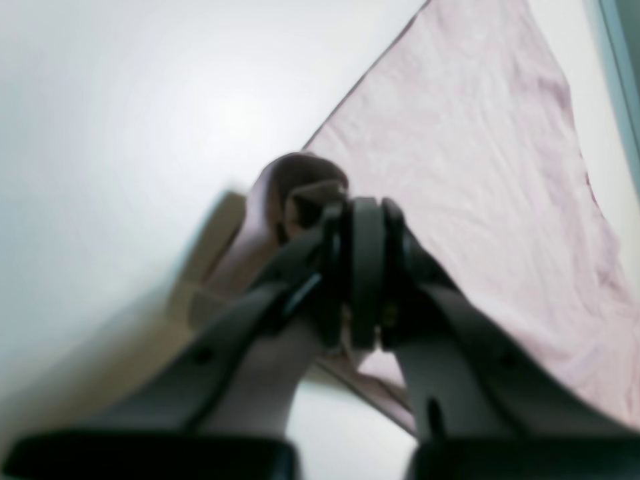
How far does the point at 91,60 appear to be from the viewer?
12.2 centimetres

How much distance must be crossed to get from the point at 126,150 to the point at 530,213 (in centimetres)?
28.7

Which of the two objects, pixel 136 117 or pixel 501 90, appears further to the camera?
pixel 501 90

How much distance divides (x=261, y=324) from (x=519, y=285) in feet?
0.856

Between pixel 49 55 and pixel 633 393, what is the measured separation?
2.168 ft

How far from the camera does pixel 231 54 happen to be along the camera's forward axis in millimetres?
148

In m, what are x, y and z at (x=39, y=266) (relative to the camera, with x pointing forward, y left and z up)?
(0.113, 0.081, -0.008)

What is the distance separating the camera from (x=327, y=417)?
166 mm

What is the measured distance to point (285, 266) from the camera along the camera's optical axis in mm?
92

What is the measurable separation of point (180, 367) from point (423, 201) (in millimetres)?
174

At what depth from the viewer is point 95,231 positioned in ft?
0.395

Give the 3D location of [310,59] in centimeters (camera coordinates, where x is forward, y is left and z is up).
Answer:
(16.9, 0.4, 8.3)

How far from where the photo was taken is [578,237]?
0.341m

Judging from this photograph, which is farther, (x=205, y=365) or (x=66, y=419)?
(x=66, y=419)

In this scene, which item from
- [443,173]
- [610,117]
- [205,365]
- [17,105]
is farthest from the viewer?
[610,117]

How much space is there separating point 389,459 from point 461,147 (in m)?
0.191

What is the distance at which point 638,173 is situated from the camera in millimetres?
515

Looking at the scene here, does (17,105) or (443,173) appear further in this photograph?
(443,173)

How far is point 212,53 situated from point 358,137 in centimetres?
7.5

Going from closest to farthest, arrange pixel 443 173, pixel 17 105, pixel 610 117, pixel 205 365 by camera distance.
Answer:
pixel 205 365
pixel 17 105
pixel 443 173
pixel 610 117

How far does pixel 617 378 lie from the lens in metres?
0.400

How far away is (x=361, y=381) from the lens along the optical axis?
0.582ft

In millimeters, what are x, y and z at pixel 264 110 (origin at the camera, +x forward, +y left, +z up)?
(155, 23, 54)
